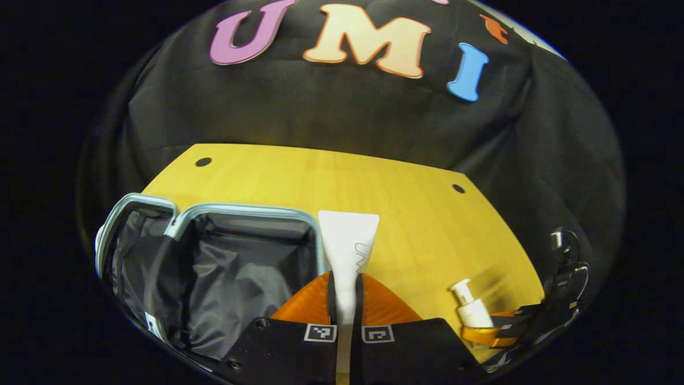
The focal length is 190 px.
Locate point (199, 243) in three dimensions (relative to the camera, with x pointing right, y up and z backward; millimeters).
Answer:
(-247, -95, -238)

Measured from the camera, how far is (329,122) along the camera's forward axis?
0.561m

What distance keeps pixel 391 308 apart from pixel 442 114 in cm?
66.8

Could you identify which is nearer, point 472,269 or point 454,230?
point 472,269

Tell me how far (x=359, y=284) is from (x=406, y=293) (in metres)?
0.205

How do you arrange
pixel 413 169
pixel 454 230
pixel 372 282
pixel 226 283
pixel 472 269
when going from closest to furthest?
pixel 372 282, pixel 226 283, pixel 472 269, pixel 454 230, pixel 413 169

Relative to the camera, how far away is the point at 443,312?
0.721 ft

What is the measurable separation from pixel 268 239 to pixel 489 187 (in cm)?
93.4

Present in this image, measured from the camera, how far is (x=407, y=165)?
0.660 metres

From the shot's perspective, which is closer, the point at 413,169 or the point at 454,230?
the point at 454,230

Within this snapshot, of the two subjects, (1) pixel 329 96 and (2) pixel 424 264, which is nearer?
(2) pixel 424 264

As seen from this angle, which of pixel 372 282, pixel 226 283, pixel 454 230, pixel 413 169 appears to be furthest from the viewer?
pixel 413 169

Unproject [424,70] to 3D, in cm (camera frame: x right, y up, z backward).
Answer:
(24.0, 42.1, -40.1)

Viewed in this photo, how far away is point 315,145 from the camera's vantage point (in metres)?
0.624

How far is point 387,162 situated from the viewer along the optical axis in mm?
646

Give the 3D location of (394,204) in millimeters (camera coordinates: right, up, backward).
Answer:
(131, -33, -449)

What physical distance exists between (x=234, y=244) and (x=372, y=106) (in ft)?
1.803

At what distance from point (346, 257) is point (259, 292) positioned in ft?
0.568

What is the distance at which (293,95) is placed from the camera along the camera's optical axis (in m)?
0.477

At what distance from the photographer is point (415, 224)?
0.401 meters

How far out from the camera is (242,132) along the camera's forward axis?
556mm

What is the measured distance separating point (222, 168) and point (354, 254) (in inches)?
19.01

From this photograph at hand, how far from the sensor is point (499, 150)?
22.72 inches
